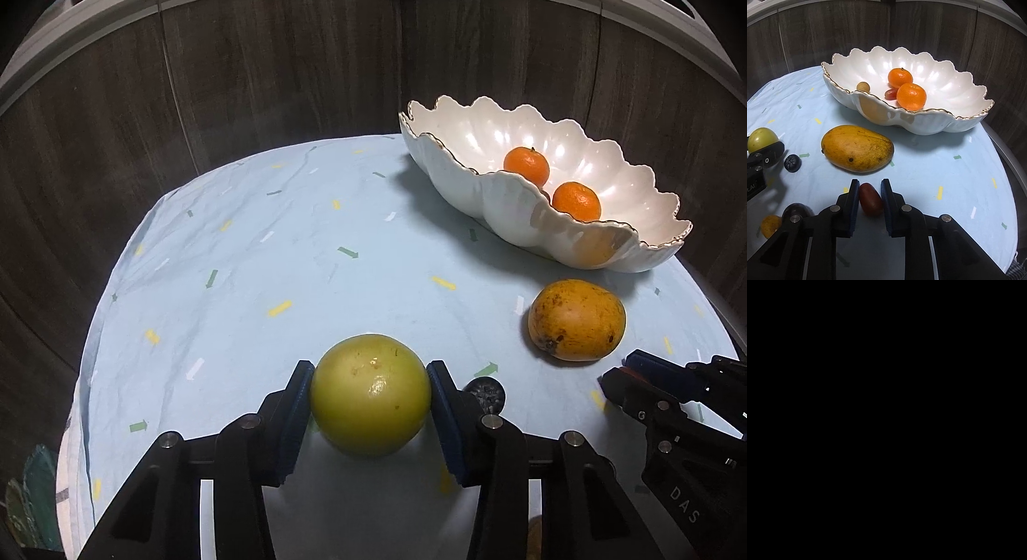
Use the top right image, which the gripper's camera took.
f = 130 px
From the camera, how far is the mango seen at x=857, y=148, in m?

roughly 0.119 meters

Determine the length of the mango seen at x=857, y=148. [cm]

roughly 7.3 centimeters

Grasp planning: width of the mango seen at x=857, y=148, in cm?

roughly 4.5 centimeters

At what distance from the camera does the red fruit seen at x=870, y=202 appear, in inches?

roughly 4.1 inches

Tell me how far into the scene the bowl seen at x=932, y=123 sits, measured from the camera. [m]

roughly 0.104 meters

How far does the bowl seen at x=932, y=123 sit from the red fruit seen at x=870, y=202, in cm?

roughly 8.6 centimeters

